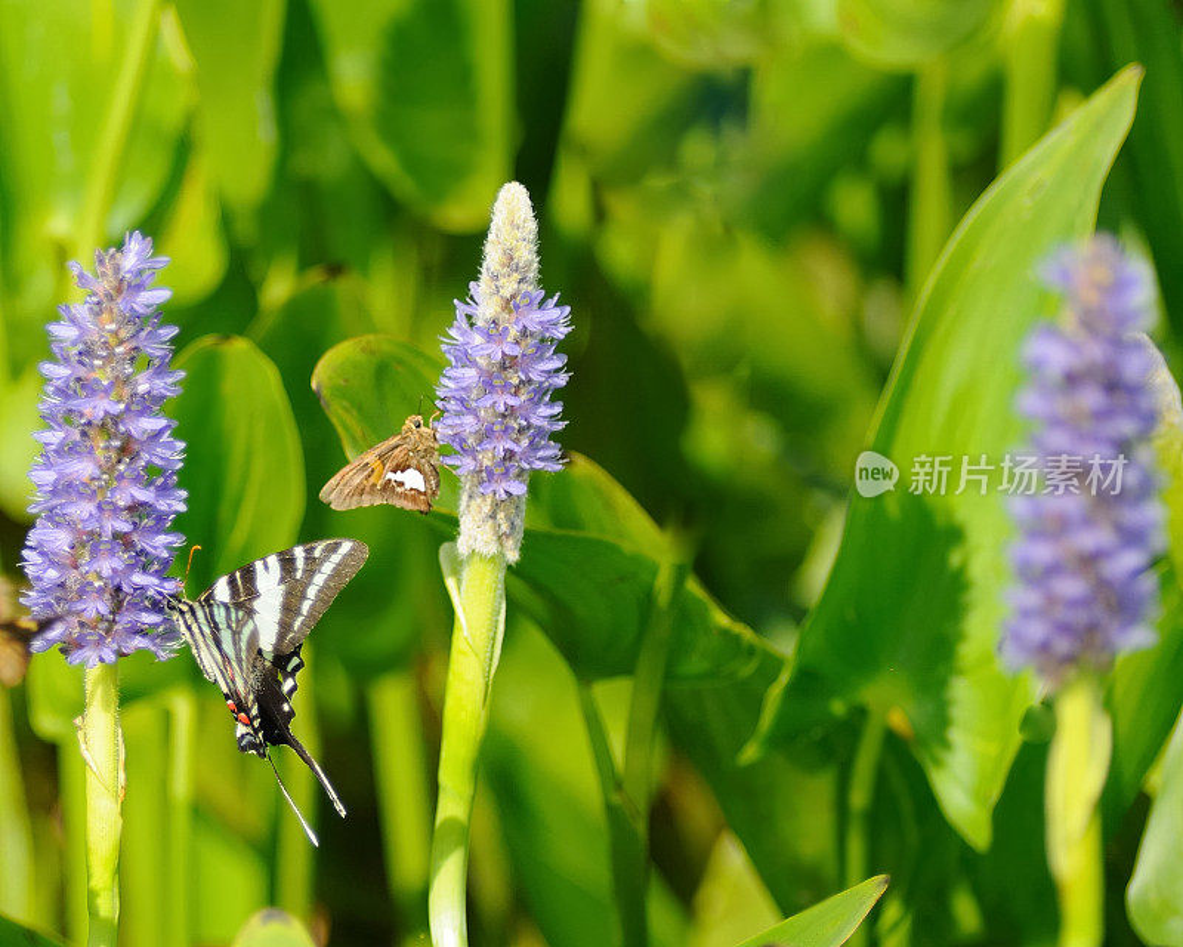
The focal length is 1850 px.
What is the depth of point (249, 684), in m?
0.39
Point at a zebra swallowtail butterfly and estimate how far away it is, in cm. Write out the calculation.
Location: (266, 639)
Edges: (278, 554), (314, 844)
Size in the image = √((314 − 278)² + (844 − 554)²) = 292 px
Physical size ≈ 6.0 cm
Depth = focal length × physical size / size in the image = 1850 × 6.0 / 292 = 38.0 cm
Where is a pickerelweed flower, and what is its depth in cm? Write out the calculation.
Location: (1092, 489)
Edges: (1056, 684), (1105, 236)
Size in the image = √((1105 − 1056)² + (684 − 236)²) = 451 px
Physical size ≈ 7.7 cm
Depth = focal length × physical size / size in the image = 1850 × 7.7 / 451 = 31.6 cm
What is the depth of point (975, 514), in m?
0.41
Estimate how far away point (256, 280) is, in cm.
54.0
